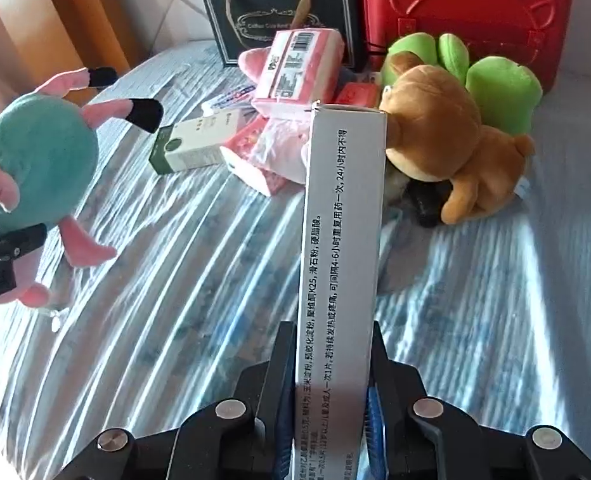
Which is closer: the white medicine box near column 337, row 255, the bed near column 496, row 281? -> white medicine box
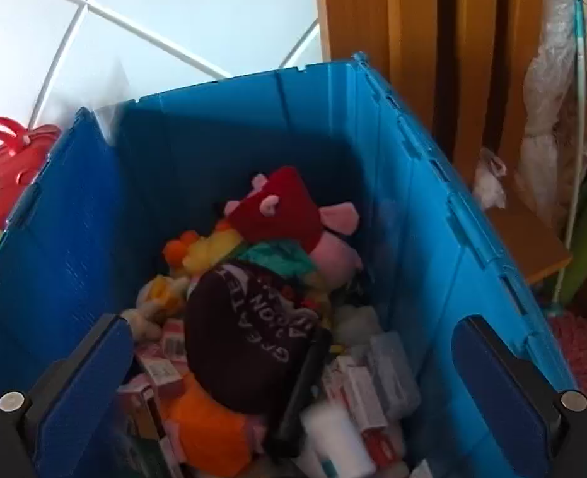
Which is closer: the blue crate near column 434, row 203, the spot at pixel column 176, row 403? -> blue crate near column 434, row 203
